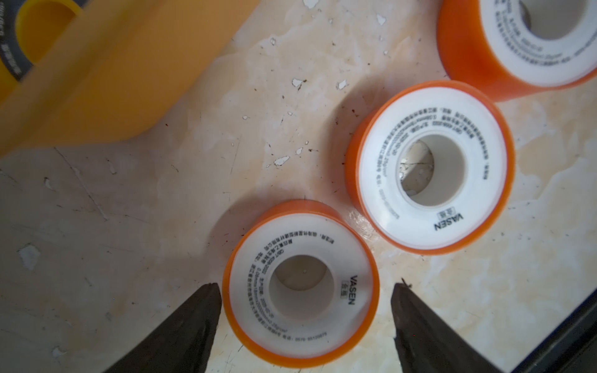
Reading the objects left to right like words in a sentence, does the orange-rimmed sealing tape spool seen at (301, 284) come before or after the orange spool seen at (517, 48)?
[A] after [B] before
B
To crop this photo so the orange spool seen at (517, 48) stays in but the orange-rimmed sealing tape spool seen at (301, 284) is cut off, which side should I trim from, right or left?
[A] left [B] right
A
